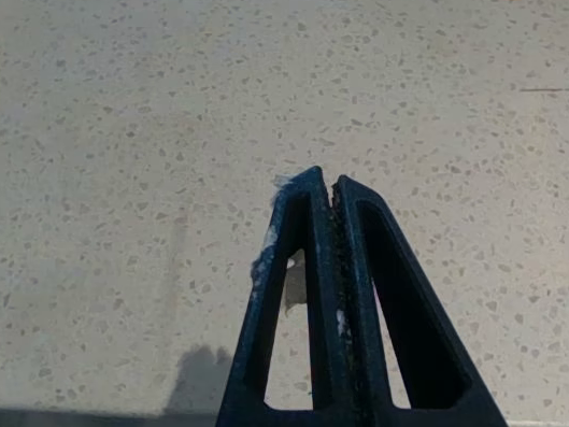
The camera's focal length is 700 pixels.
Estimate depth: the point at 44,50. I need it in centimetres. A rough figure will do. 32 centimetres.
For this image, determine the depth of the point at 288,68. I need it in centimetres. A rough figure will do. 32 centimetres.
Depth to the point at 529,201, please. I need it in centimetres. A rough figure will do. 29 centimetres.
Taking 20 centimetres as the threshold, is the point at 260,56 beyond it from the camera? Yep.
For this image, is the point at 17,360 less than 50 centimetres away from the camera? Yep.
